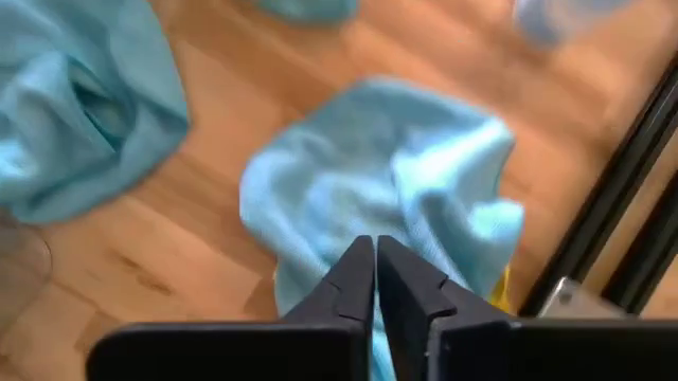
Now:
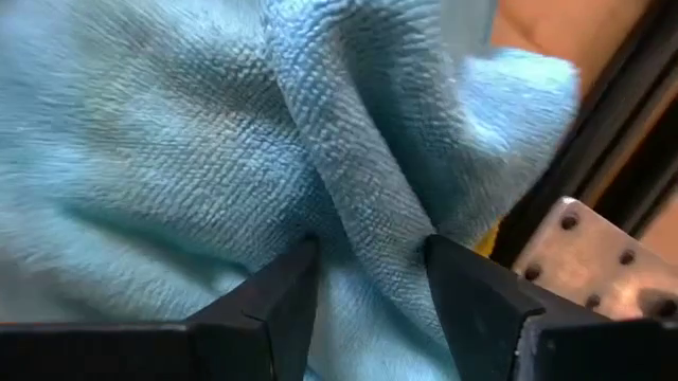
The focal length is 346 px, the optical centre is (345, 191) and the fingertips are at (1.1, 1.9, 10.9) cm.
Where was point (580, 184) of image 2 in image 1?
[572, 272]
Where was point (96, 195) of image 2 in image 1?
[331, 251]
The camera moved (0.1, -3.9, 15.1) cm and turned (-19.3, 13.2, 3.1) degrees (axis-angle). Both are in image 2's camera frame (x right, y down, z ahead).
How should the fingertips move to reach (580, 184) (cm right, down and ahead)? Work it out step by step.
In image 1: (572, 272)
Lens distortion: small
With the camera's turn undone = (572, 272) rotated by (19.3, -13.2, -3.1) degrees = (469, 142)
Disparity in x = 469 - 580 = -111 px
Pixels from centre = 469 - 345 = 124 px
Depth = (focal length * move right - pixels from centre * move ahead) / disparity = (346 * 0.1 - 124 * 15.1) / (-111) = (34.6 - 1872.4) / (-111) = -1837.8 / (-111) = 16.6 cm
Right of the camera = (x - centre x) * depth / focal length = (580 - 345) * 16.6 / 346 = 11.3 cm
Down from the camera = (y - centre y) * depth / focal length = (184 - 191) * 16.6 / 346 = -0.3 cm
Offset = (right, down, depth) - fingertips = (11.3, -0.3, 16.6) - (1.1, 1.9, 10.9) = (10.2, -2.2, 5.7) cm
Would the fingertips close on that exact spot? no
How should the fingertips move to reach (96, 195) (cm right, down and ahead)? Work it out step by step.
In image 1: (331, 251)
Lens distortion: small
With the camera's turn undone = (331, 251) rotated by (19.3, -13.2, -3.1) degrees = (248, 136)
Disparity in x = 248 - 96 = 152 px
Pixels from centre = 248 - 345 = -97 px
Depth = (focal length * move right - pixels from centre * move ahead) / disparity = (346 * 0.1 - (-97) * 15.1) / 152 = (34.6 - (-1464.7)) / 152 = 1499.3 / 152 = 9.9 cm
Right of the camera = (x - centre x) * depth / focal length = (96 - 345) * 9.9 / 346 = -7.1 cm
Down from the camera = (y - centre y) * depth / focal length = (195 - 191) * 9.9 / 346 = 0.1 cm
Offset = (right, down, depth) - fingertips = (-7.1, 0.1, 9.9) - (1.1, 1.9, 10.9) = (-8.2, -1.8, -1.0) cm
Would the fingertips close on that exact spot? no
